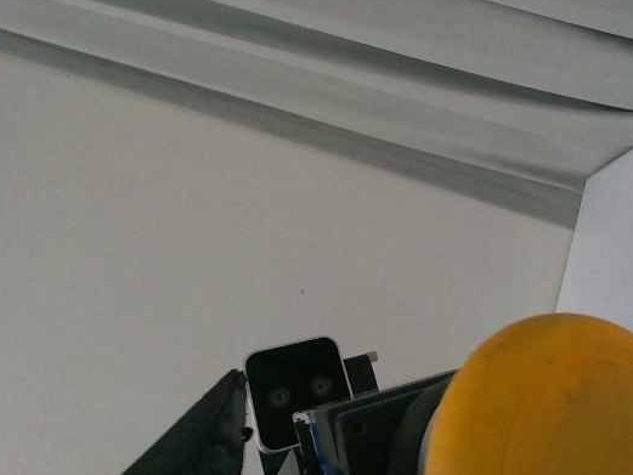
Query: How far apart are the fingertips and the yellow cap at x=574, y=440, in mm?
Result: 46
